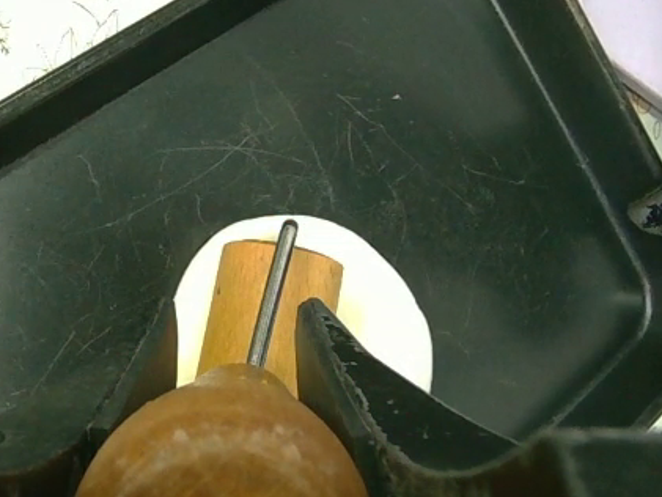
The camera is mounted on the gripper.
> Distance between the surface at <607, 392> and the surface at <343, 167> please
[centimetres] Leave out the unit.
15.8
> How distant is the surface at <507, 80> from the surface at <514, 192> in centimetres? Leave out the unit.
4.8
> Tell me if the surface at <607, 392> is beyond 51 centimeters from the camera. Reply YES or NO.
NO
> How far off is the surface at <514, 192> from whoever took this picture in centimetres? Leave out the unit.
30.3
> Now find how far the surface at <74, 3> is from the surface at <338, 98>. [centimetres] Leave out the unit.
10.4
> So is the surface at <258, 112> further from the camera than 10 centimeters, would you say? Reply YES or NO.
YES
